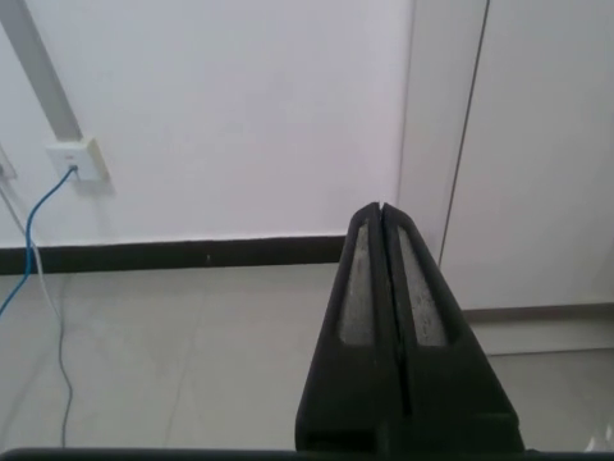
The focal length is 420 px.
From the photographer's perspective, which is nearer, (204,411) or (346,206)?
(204,411)

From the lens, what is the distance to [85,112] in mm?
758

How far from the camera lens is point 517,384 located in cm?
72.5

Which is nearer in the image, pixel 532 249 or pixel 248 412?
pixel 532 249

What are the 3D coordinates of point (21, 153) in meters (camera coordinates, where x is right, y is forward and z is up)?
(-0.519, 0.799, 0.141)

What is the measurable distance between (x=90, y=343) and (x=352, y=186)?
1.959 feet

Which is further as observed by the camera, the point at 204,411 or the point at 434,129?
the point at 204,411

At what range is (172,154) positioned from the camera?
0.81 metres

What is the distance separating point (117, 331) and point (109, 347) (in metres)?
0.04

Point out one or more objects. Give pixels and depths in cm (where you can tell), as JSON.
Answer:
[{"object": "blue cable", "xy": [10, 295]}, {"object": "wall sockets", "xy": [72, 159], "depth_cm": 78.2}]

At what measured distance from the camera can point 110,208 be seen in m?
0.87

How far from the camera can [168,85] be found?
28.84 inches

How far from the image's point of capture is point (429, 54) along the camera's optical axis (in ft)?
1.41

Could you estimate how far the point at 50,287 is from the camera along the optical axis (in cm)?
93.5

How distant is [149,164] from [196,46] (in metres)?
0.24

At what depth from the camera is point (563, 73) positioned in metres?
0.43

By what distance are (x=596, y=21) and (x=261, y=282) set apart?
2.403 feet

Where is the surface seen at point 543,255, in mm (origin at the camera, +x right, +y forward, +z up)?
(359, 600, -38)
